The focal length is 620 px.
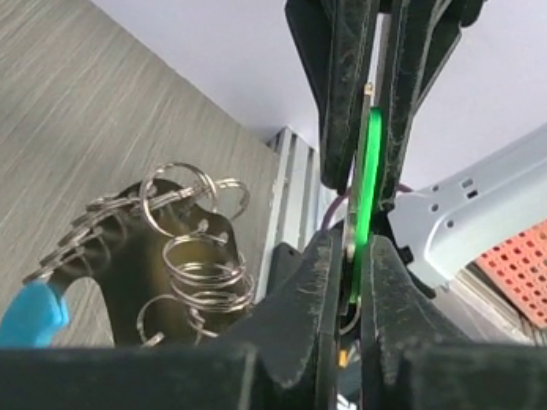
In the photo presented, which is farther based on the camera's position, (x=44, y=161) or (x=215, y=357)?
(x=44, y=161)

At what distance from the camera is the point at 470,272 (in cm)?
94.1

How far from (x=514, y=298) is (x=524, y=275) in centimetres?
5.5

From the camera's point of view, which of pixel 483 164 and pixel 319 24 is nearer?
pixel 319 24

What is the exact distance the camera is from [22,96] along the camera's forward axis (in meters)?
0.505

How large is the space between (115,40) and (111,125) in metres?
0.126

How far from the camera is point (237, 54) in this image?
2.407 ft

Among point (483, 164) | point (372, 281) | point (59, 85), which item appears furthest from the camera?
point (59, 85)

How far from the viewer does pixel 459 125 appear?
0.764m

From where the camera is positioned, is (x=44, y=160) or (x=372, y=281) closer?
(x=372, y=281)

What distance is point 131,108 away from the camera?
59.3 cm

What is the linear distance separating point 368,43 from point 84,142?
16.75 inches

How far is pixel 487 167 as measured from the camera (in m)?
0.445

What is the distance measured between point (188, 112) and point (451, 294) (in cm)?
44.2

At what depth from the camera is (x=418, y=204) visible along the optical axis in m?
0.465

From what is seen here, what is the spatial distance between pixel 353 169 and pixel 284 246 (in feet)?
1.533

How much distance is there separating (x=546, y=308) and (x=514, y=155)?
0.632 meters

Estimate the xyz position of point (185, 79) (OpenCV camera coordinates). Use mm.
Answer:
(-95, -138, 690)

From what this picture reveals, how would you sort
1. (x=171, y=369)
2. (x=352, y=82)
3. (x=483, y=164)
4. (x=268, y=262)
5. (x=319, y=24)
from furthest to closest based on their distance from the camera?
(x=268, y=262) > (x=483, y=164) > (x=319, y=24) > (x=352, y=82) > (x=171, y=369)

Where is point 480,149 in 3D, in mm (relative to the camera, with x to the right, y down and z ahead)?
(271, -73, 785)

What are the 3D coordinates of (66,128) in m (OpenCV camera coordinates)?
(-0.164, -0.062, 0.518)

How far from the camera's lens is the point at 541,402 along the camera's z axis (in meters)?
0.032

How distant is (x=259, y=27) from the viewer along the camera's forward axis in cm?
71.1
